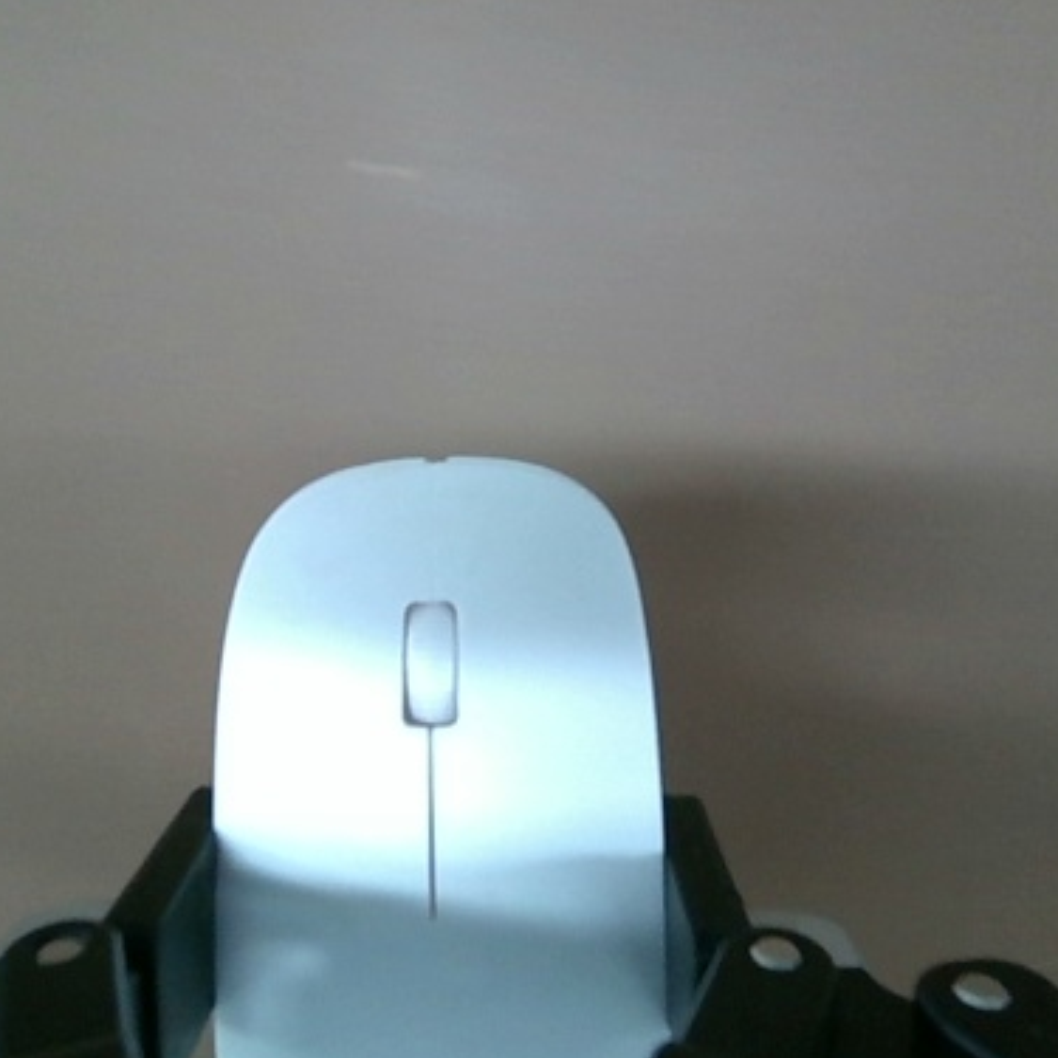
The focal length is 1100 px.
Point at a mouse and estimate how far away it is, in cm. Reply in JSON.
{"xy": [438, 774], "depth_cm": 13.7}
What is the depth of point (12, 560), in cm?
29.2
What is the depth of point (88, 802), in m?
0.298
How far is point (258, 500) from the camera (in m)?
0.282
